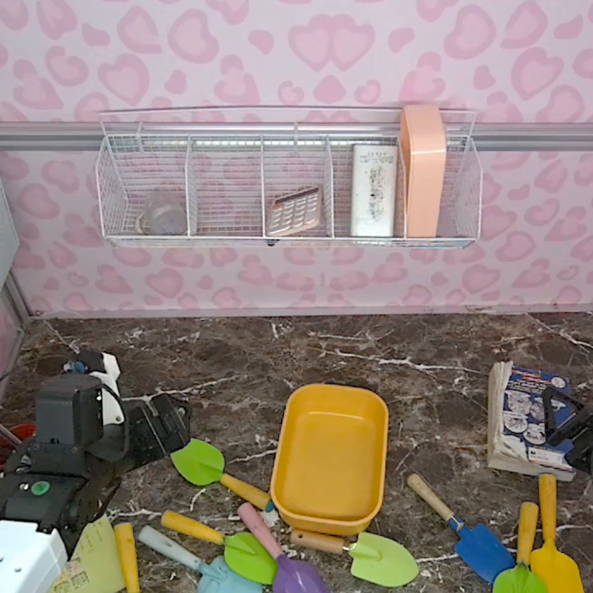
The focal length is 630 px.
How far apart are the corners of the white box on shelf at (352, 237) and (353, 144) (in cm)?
13.8
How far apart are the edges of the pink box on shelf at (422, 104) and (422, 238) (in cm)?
18.4
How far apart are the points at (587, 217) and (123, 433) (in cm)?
90.0
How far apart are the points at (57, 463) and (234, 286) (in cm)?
69.5
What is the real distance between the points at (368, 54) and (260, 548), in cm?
73.0
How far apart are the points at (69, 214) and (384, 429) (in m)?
0.658
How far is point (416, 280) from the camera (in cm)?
122.1
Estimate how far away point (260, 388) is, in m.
1.123
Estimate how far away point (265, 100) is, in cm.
95.8
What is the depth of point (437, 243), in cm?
95.7
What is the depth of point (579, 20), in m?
0.874
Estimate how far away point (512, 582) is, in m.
0.872
